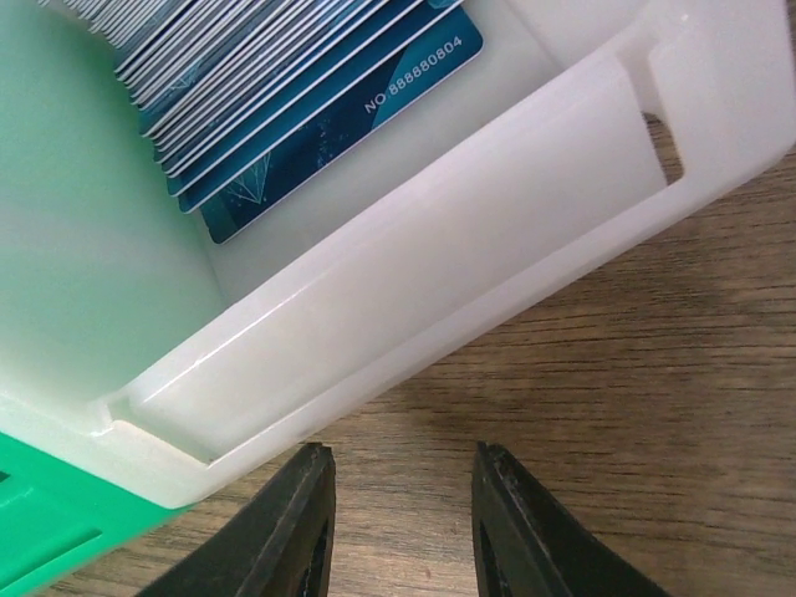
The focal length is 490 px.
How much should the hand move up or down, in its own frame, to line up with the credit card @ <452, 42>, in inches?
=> Up 3.1 in
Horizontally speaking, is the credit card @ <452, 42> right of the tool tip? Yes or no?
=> Yes
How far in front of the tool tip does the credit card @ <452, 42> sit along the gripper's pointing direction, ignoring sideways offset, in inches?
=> 1.9 in
